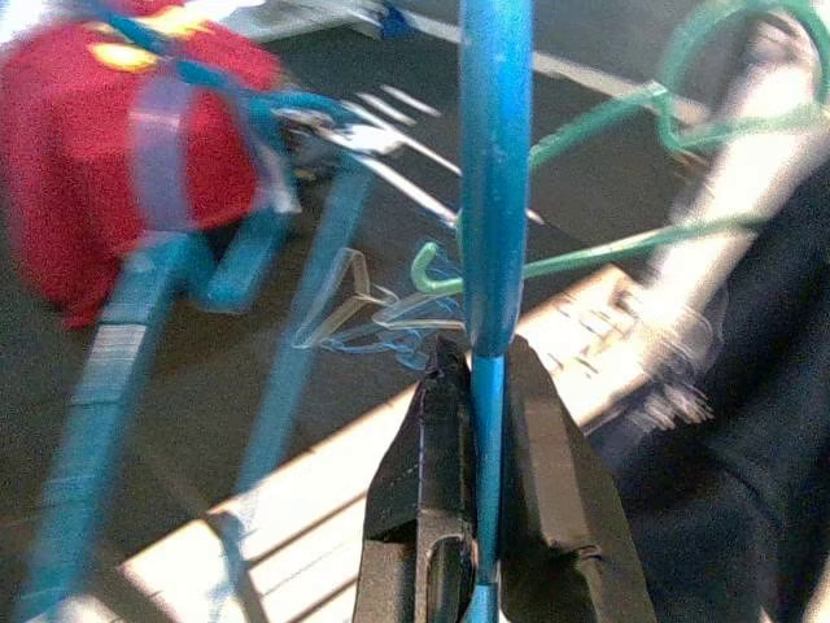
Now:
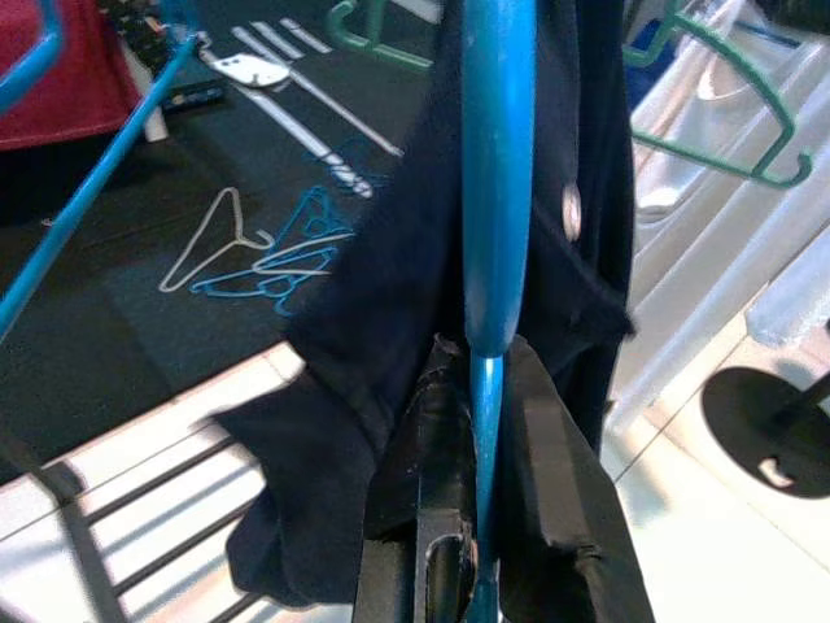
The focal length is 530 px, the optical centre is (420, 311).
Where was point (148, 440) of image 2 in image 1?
[293, 489]
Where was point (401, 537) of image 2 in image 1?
on the gripper
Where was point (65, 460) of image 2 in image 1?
[227, 506]
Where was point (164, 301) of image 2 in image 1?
[301, 359]
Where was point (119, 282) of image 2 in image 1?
[264, 343]
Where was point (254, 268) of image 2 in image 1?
[380, 322]
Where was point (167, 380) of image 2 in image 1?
[306, 432]
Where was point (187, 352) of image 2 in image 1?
[323, 405]
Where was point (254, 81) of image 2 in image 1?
[372, 150]
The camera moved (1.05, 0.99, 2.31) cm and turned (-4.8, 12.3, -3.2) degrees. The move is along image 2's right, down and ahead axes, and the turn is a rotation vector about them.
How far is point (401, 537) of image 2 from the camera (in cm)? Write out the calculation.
Match in image 1: it moves with the camera, so can't triangulate
Estimated depth ≈ 6.2 cm
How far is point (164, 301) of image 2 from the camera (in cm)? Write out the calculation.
Match in image 1: (301, 359)
Lens distortion: small
With the camera's turn undone = (301, 359) rotated by (4.8, -12.3, 3.2) degrees = (173, 306)
Disparity in x = 173 - 164 = 9 px, too small to triangulate
Estimated depth ≈ 107.1 cm
